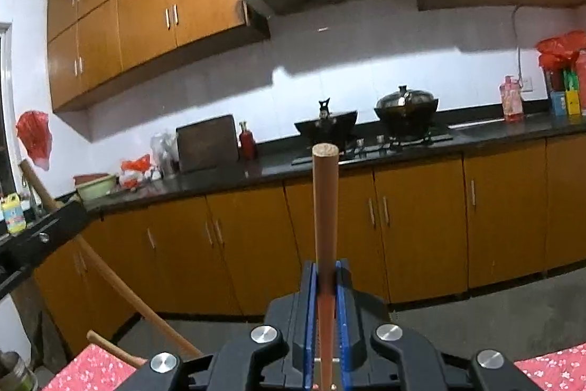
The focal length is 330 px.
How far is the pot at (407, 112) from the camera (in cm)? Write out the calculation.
True size: about 27.7 cm
Opposite edges: (377, 102), (431, 123)
Size in the image = sqrt((431 - 377)^2 + (123 - 102)^2) = 58 px
Depth = focal length * true size / size in the image = 330 * 27.7 / 58 = 157.6 cm
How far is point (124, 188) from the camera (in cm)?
187.4
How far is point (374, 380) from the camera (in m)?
0.067
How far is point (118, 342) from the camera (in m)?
1.470
